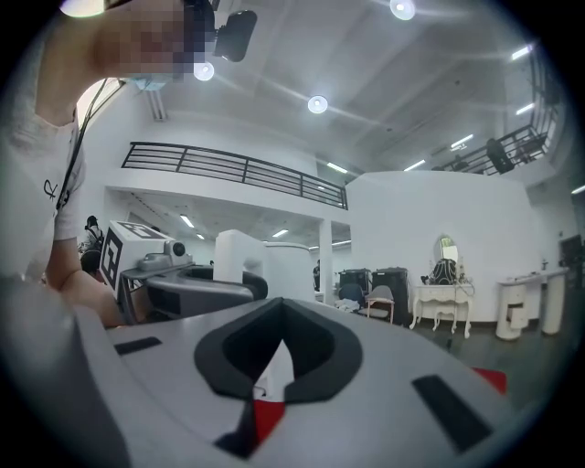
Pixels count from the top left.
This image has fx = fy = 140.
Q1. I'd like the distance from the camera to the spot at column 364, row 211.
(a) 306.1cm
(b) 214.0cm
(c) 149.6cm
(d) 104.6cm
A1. (a) 306.1cm

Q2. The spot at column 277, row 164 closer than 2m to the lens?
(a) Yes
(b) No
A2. (b) No

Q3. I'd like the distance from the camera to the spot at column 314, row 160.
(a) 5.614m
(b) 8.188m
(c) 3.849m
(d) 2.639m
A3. (c) 3.849m

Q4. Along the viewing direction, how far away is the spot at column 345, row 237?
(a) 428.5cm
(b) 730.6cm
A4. (a) 428.5cm

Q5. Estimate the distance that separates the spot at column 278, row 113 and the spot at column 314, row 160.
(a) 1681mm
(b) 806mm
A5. (a) 1681mm

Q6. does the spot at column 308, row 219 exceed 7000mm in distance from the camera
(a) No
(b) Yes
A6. (a) No

